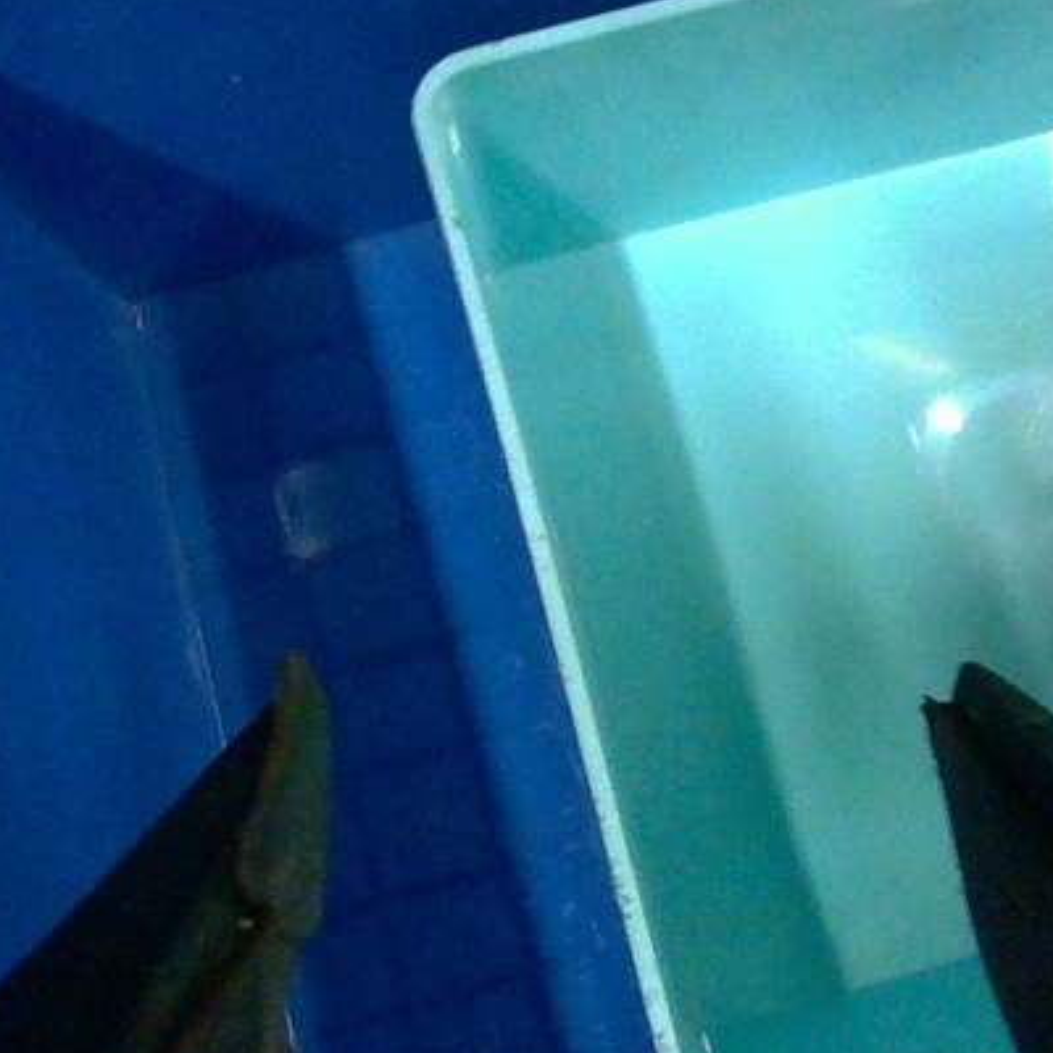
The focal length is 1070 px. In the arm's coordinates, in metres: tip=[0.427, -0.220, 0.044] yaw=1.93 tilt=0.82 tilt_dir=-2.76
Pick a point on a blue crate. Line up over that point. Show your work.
Blue crate: at (151, 440)
Where the gripper would land: (614, 744)
Offset right in the image ≈ -0.126 m
Offset up in the image ≈ 0.092 m
Image right, in the arm's axes = (cos(yaw), sin(yaw)) = (cos(1.93), sin(1.93)) = (-0.352, 0.936)
Image up, in the arm's axes = (-sin(yaw), cos(yaw)) = (-0.936, -0.352)
Move = offset right * image right + offset up * image up = -0.126 * (-0.352, 0.936) + 0.092 * (-0.936, -0.352) = (-0.042, -0.150) m
New position = tip + move = (0.427, -0.220) + (-0.042, -0.150) = (0.385, -0.370) m
Distance to move = sqrt((-0.042)^2 + (-0.150)^2) = 0.156 m
Already lined up (within 0.02 m)? 0.156 >= 0.02, so no
